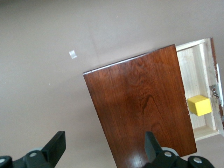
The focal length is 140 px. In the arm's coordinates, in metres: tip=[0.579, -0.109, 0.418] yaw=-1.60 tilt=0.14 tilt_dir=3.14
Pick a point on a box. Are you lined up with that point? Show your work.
Box: pixel (140, 104)
Spot straight below the gripper: (109, 90)
Gap right in the image ≈ 0.088 m
Gap up in the image ≈ -0.044 m
Image right, in the arm's axes = (cos(yaw), sin(yaw)) = (cos(-1.60), sin(-1.60)) = (-0.029, -1.000)
Image up, in the arm's axes = (-sin(yaw), cos(yaw)) = (1.000, -0.029)
Move = gap right × image right + gap up × image up = 0.088 × (-0.029, -1.000) + (-0.044) × (1.000, -0.029) = (-0.047, -0.087) m
Target = tip + move = (0.579, -0.109) + (-0.047, -0.087) = (0.532, -0.196) m
Length of the move = √((-0.047)² + (-0.087)²) = 0.099 m
Lined up (within 0.02 m)? 0.099 ≥ 0.02, so no
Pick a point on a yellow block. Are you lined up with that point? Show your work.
Yellow block: pixel (199, 105)
Spot straight below the gripper: (109, 90)
Gap right in the image ≈ 0.289 m
Gap up in the image ≈ -0.069 m
Image right, in the arm's axes = (cos(yaw), sin(yaw)) = (cos(-1.60), sin(-1.60)) = (-0.029, -1.000)
Image up, in the arm's axes = (-sin(yaw), cos(yaw)) = (1.000, -0.029)
Move = gap right × image right + gap up × image up = 0.289 × (-0.029, -1.000) + (-0.069) × (1.000, -0.029) = (-0.077, -0.287) m
Target = tip + move = (0.579, -0.109) + (-0.077, -0.287) = (0.502, -0.396) m
Length of the move = √((-0.077)² + (-0.287)²) = 0.297 m
Lined up (within 0.02 m)? 0.297 ≥ 0.02, so no
